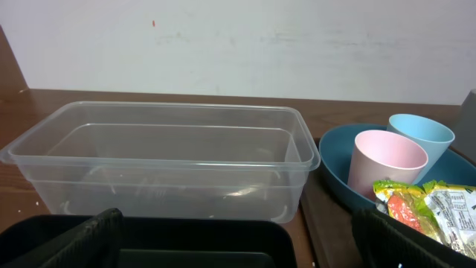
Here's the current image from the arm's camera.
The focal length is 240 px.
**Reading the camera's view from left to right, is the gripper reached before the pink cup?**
yes

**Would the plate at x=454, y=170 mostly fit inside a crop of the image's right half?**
yes

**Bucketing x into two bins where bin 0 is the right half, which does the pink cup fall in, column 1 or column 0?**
column 0

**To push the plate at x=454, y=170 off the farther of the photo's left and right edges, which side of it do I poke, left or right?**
right

